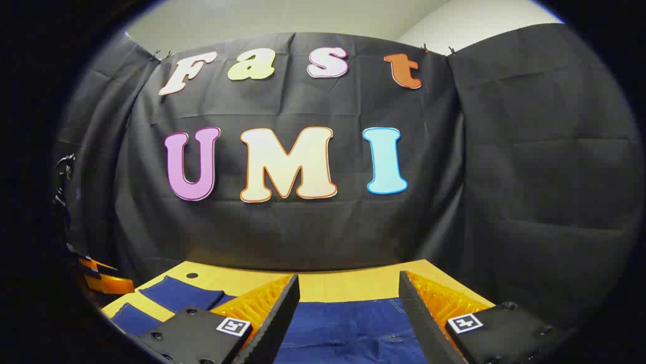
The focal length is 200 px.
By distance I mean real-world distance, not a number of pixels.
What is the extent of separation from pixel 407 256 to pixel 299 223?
51.3cm

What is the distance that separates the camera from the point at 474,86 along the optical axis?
73.7 cm

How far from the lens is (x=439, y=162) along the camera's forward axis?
0.831 m

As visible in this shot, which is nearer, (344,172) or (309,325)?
(309,325)

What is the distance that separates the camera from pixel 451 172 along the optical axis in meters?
0.838

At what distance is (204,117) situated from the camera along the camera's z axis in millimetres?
691

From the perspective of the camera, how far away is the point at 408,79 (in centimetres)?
90.4

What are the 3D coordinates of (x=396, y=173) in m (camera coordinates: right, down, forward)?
(0.307, -0.043, 0.794)

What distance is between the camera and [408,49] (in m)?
0.948

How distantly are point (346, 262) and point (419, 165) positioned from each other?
0.573 meters

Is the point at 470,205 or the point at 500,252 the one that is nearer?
the point at 500,252

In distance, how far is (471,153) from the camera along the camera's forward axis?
0.806 m

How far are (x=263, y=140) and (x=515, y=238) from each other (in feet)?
3.744

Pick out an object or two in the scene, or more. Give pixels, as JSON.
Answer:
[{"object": "jeans", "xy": [349, 345]}]

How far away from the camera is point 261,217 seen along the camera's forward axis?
0.726 m

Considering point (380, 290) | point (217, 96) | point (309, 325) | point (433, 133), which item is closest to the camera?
point (309, 325)

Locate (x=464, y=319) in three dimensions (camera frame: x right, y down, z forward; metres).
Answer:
(0.061, 0.071, 0.051)

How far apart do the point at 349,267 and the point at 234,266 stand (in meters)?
0.507
